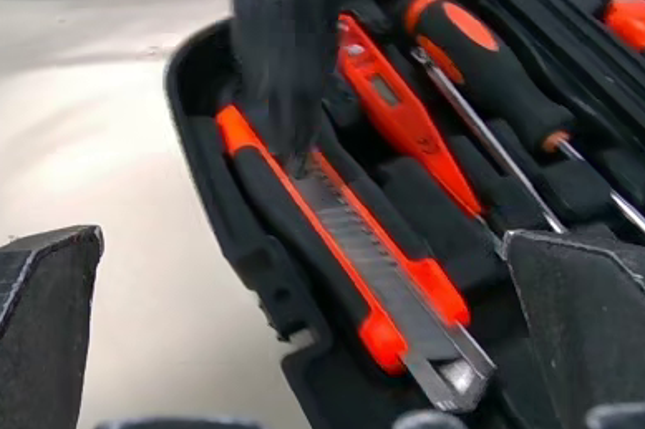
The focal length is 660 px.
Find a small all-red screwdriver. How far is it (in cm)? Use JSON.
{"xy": [407, 116], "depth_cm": 23.0}
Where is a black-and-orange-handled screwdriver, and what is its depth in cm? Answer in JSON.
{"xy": [484, 70], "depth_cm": 23.7}
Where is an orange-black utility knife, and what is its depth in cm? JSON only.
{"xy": [350, 250], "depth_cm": 19.8}
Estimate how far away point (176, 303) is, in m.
0.223
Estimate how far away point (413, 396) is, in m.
0.178
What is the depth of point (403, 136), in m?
0.226
